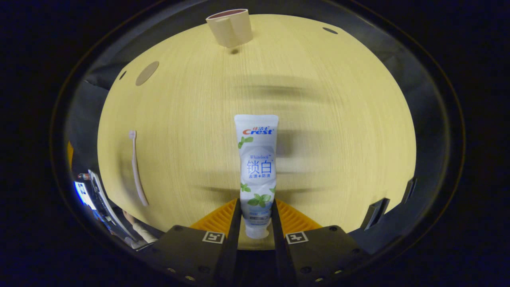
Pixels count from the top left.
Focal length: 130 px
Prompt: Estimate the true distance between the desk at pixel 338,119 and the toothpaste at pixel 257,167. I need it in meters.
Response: 0.123

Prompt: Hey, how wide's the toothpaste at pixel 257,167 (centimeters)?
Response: 3.2

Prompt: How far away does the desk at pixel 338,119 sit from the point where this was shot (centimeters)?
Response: 13.4

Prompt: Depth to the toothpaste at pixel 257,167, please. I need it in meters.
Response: 0.116

